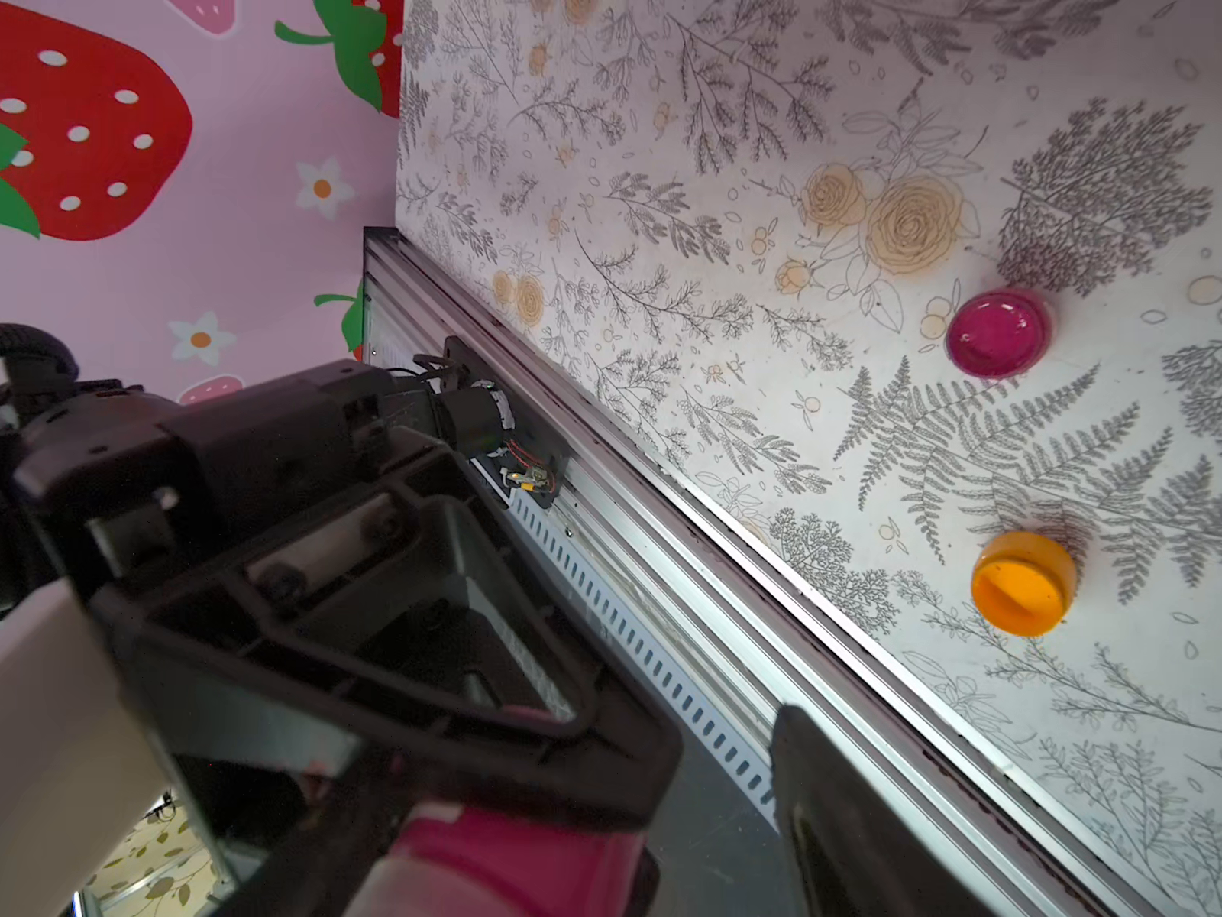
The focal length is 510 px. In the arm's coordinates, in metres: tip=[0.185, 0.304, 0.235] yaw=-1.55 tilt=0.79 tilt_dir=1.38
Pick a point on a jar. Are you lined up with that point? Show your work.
Jar: at (528, 862)
Where the gripper would land if lowered vertically: (930, 452)
Error right in the image ≈ 0.011 m (measured in the arm's xy plane; from this camera angle, the point appears left of the landing spot)
Error up in the image ≈ 0.006 m (measured in the arm's xy plane; from this camera angle, the point appears below the landing spot)
Image right, in the arm's axes = (cos(yaw), sin(yaw)) = (cos(-1.55), sin(-1.55)) = (0.021, -1.000)
Image up, in the arm's axes = (-sin(yaw), cos(yaw)) = (1.000, 0.021)
Move = error right × image right + error up × image up = 0.011 × (0.021, -1.000) + 0.006 × (1.000, 0.021) = (0.006, -0.011) m
New position = tip + move = (0.185, 0.304) + (0.006, -0.011) = (0.191, 0.293) m
Length of the move = √(0.006² + (-0.011)²) = 0.013 m
Lined up (within 0.02 m)? 0.013 < 0.02, so yes
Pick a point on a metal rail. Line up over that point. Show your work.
Metal rail: at (704, 557)
Where the gripper would land if lowered vertically: (930, 452)
Error right in the image ≈ -0.125 m
Error up in the image ≈ -0.106 m
Image right, in the arm's axes = (cos(yaw), sin(yaw)) = (cos(-1.55), sin(-1.55)) = (0.021, -1.000)
Image up, in the arm's axes = (-sin(yaw), cos(yaw)) = (1.000, 0.021)
Move = error right × image right + error up × image up = -0.125 × (0.021, -1.000) + (-0.106) × (1.000, 0.021) = (-0.109, 0.123) m
New position = tip + move = (0.185, 0.304) + (-0.109, 0.123) = (0.076, 0.427) m
Length of the move = √((-0.109)² + 0.123²) = 0.164 m
Already lined up (within 0.02 m)? 0.164 ≥ 0.02, so no
